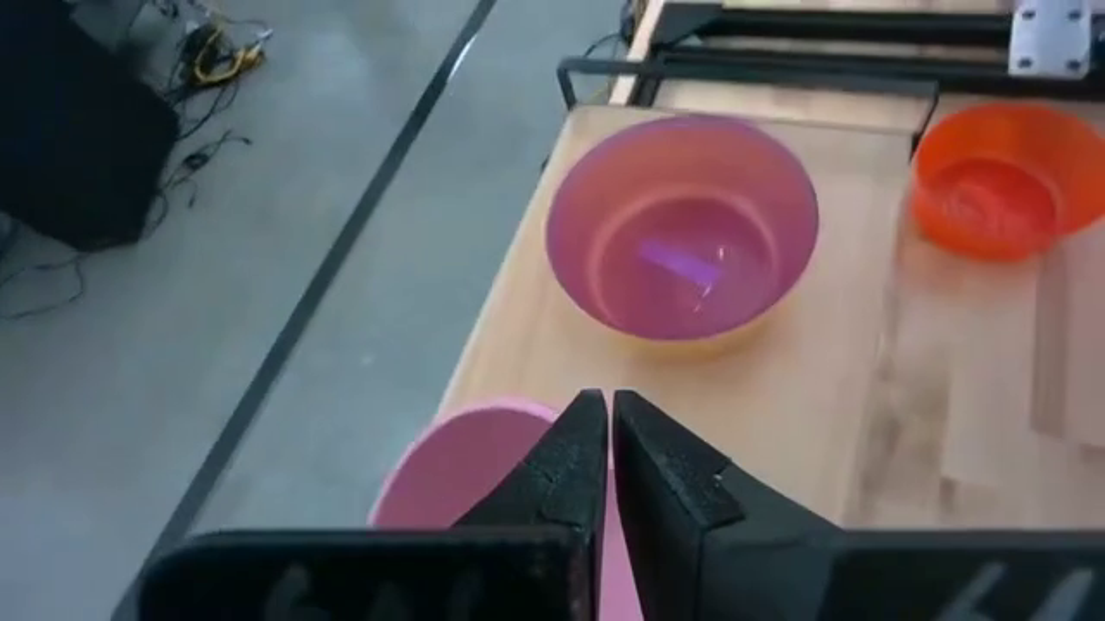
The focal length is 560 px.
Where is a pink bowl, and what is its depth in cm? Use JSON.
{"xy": [681, 233], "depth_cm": 29.4}
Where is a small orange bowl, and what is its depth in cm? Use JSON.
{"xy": [1010, 156], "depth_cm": 42.6}
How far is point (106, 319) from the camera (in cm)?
184.8
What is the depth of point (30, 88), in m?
1.68
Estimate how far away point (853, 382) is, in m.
0.25
